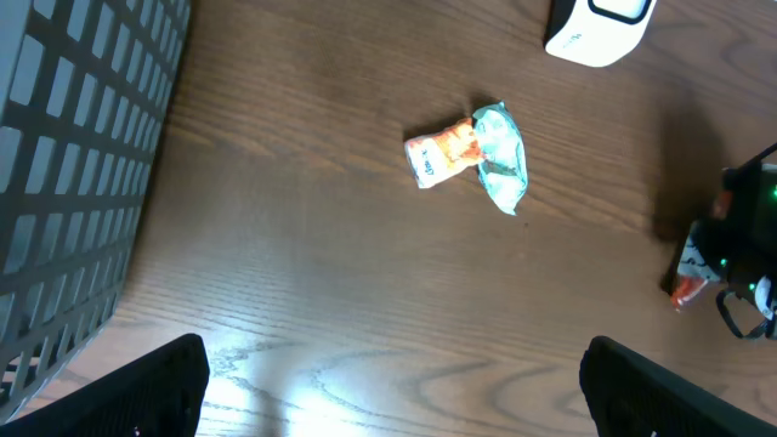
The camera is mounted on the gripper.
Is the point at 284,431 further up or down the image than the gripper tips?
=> down
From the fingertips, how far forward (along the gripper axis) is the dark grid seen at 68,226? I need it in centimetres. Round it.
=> 12
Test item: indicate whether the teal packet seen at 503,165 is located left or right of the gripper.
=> right
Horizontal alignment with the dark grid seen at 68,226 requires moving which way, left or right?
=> left
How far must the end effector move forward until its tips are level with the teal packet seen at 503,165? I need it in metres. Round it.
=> 0.32
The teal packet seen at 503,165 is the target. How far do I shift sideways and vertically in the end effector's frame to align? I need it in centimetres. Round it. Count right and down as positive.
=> [12, 6]
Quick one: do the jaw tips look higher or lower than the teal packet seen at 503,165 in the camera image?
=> lower
